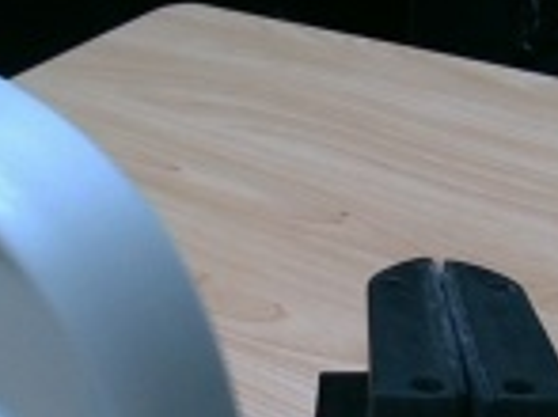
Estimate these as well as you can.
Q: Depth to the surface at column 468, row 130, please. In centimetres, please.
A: 42.5 cm.
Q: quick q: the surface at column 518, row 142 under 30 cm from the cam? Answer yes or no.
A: No.
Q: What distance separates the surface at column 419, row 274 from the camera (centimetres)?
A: 11.6 cm.
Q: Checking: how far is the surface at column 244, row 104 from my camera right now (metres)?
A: 0.478 m.
